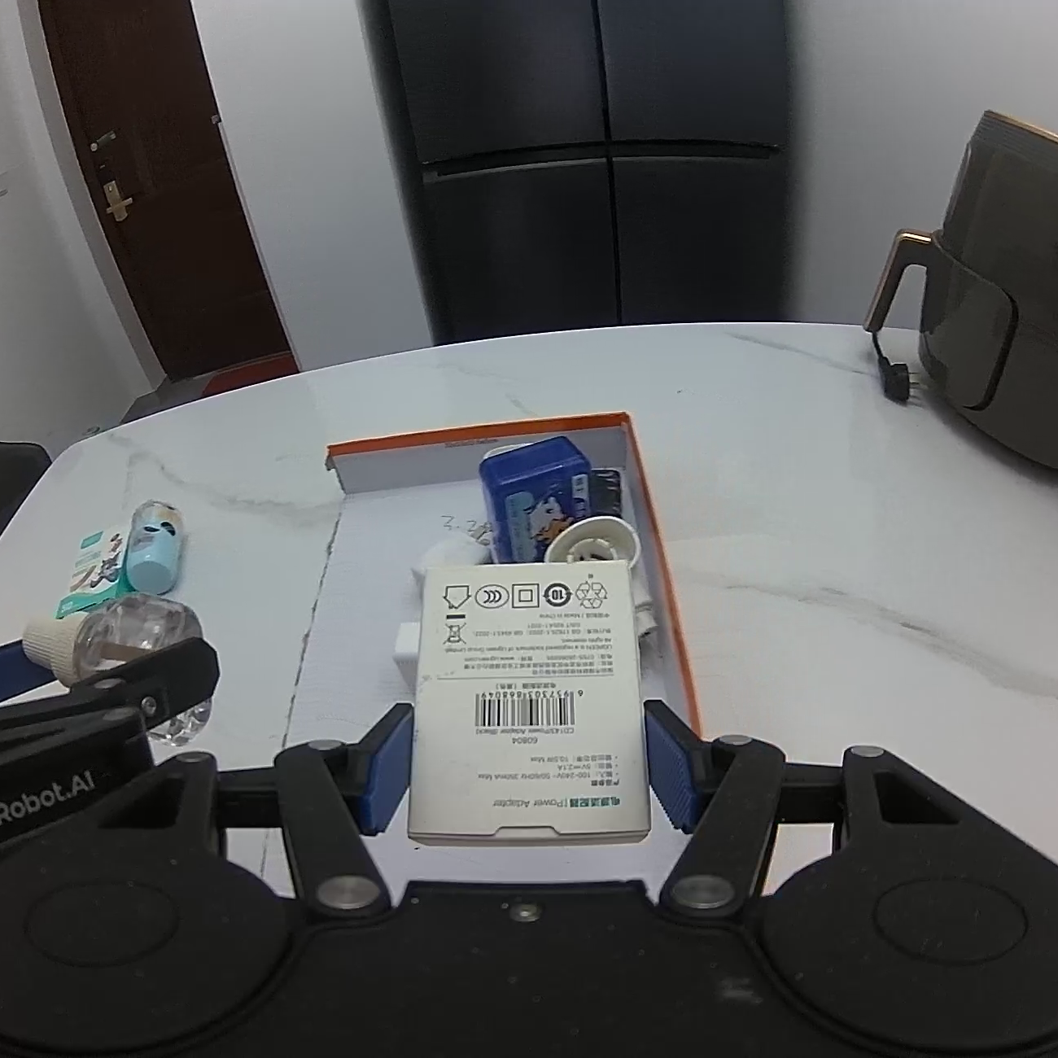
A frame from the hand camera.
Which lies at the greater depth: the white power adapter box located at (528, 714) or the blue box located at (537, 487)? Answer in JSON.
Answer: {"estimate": "blue box"}
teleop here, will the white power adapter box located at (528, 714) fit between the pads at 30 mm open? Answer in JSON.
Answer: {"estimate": false}
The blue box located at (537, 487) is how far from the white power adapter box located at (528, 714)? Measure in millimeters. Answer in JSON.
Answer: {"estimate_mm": 209}
